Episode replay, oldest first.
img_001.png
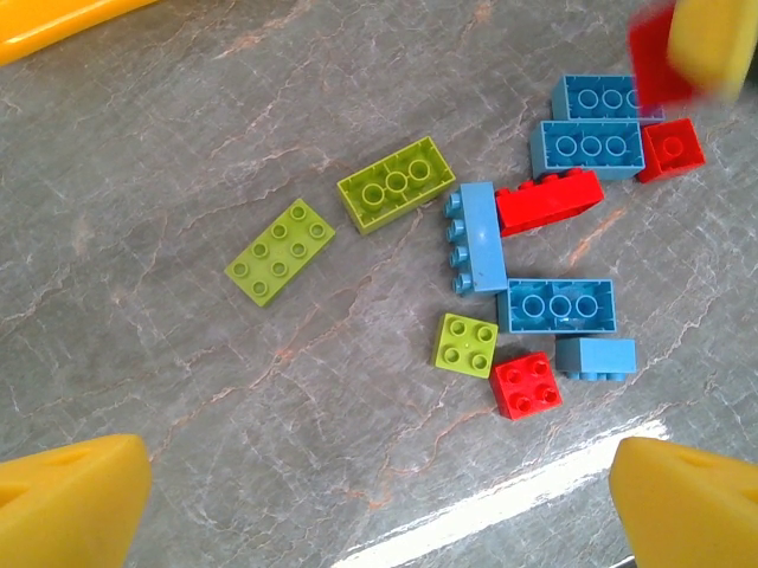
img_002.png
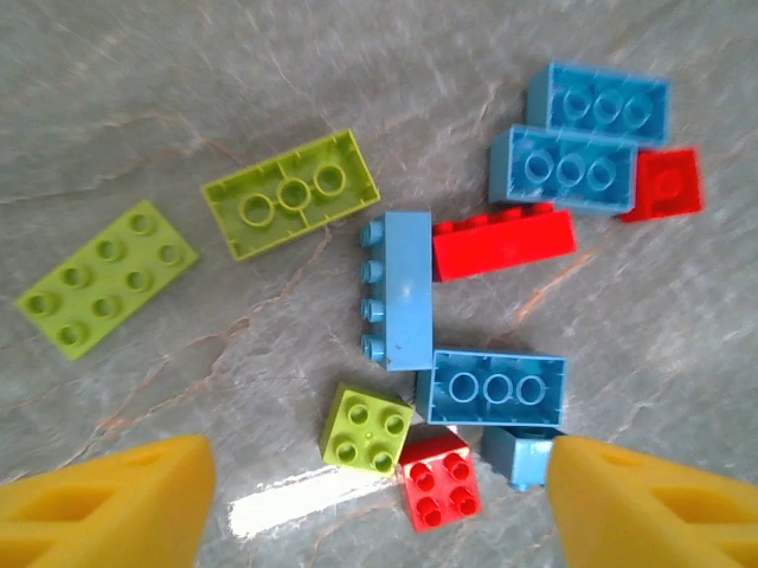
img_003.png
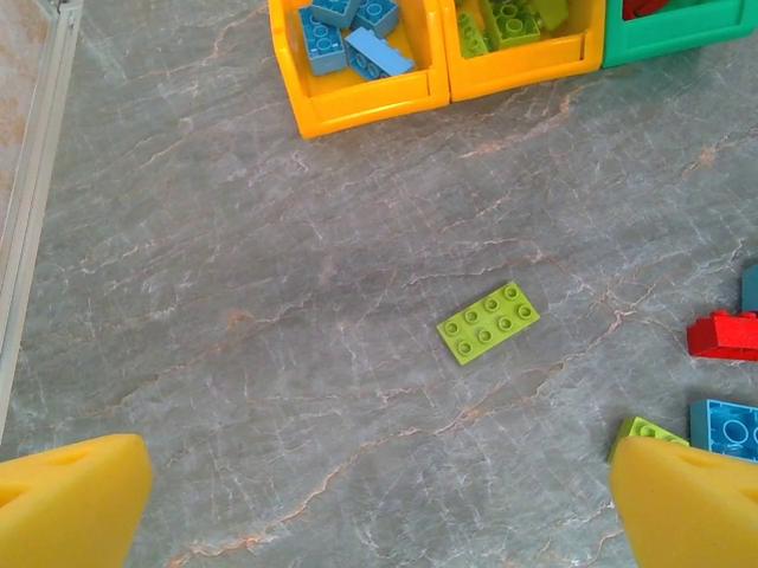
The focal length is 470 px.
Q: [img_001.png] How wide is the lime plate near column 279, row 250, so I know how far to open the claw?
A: 1.3 inches
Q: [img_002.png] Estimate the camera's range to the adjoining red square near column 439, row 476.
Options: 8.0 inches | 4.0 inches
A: 8.0 inches
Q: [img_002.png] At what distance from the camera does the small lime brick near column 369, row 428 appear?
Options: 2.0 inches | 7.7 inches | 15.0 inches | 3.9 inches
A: 7.7 inches
